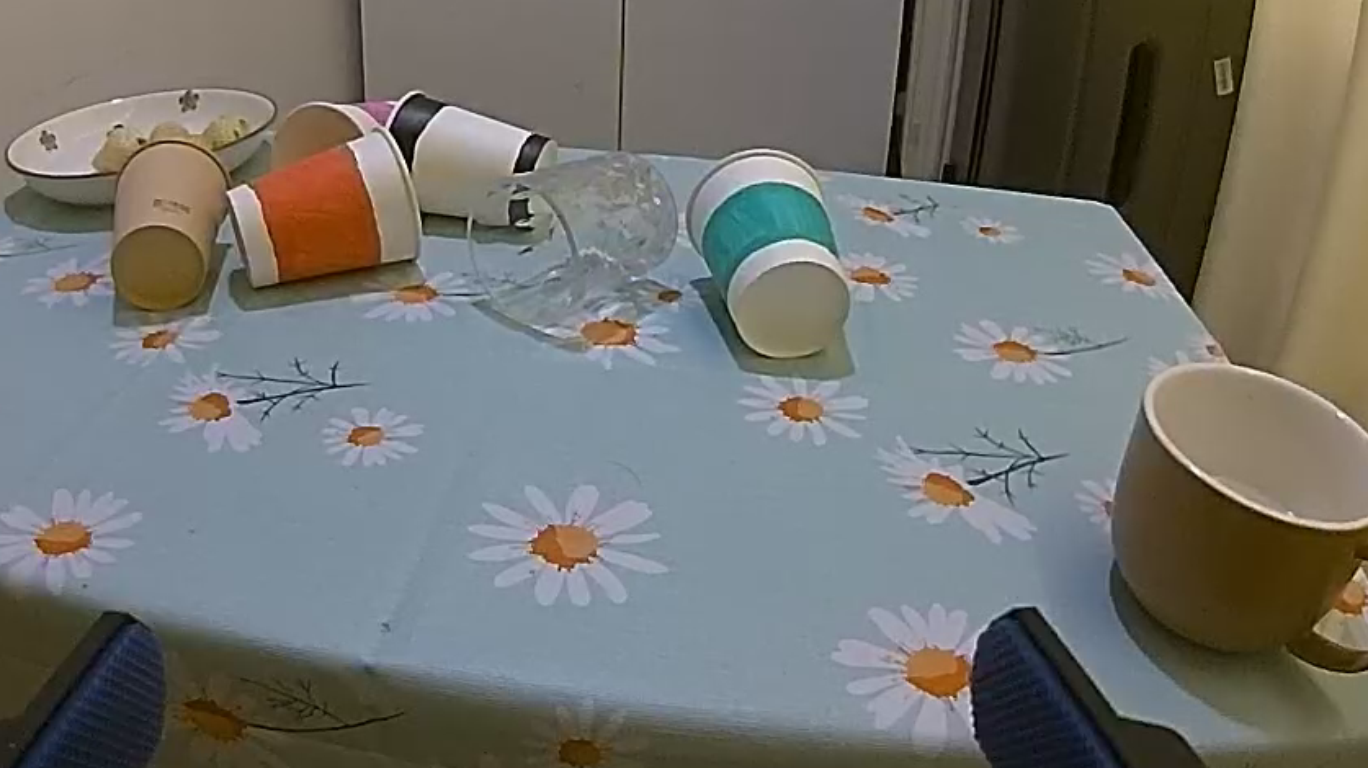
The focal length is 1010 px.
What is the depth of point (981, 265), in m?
0.56
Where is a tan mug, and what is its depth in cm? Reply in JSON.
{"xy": [1249, 505], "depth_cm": 24.5}
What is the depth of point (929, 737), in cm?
26.6
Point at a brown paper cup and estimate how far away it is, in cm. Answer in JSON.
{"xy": [169, 203], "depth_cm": 49.4}
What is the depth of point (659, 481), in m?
0.38
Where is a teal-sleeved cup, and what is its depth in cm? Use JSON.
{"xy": [759, 218], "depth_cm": 46.3}
